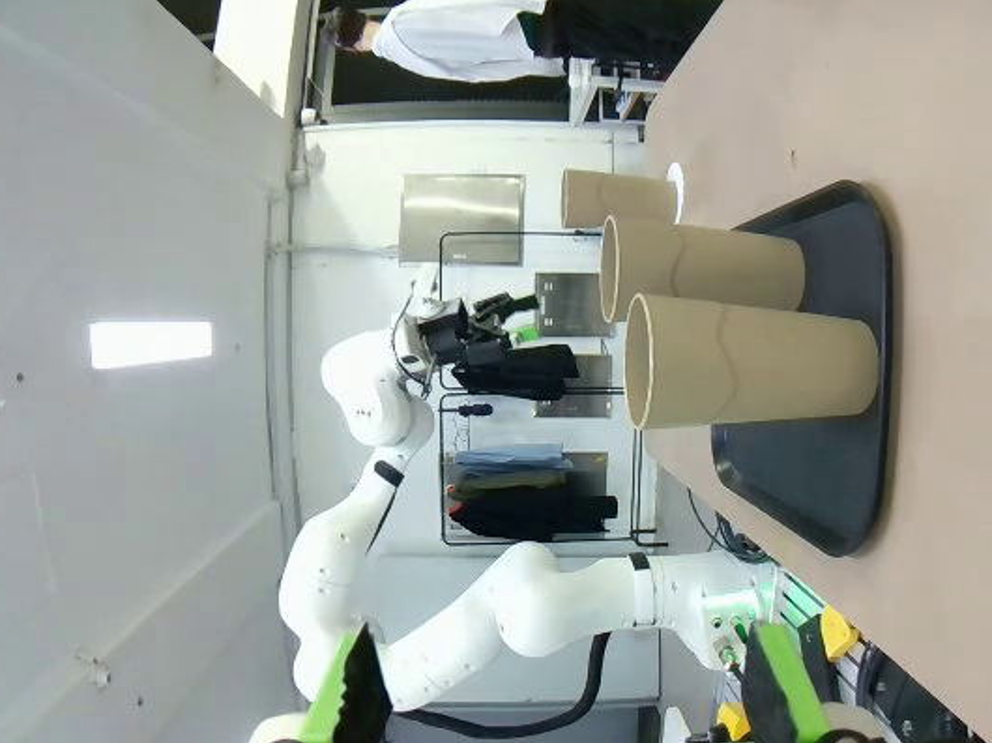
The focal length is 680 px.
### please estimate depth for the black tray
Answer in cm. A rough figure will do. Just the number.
51

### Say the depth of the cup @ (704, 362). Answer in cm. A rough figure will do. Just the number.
39

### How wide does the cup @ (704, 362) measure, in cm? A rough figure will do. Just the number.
7

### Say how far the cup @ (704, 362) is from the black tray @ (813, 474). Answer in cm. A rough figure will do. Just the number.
18

